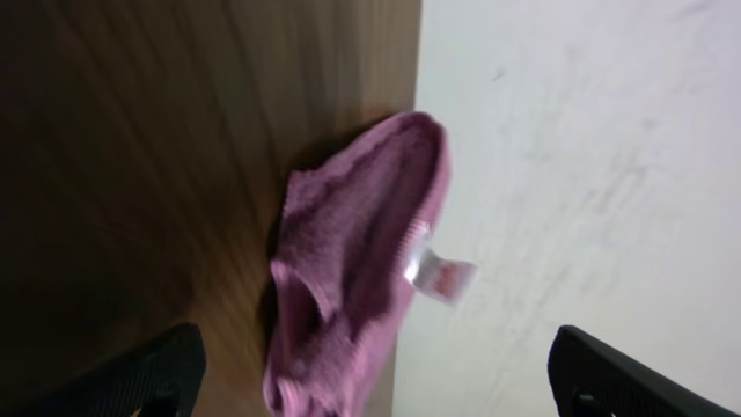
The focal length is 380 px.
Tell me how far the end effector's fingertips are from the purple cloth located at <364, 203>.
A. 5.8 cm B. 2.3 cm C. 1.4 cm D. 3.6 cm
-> A
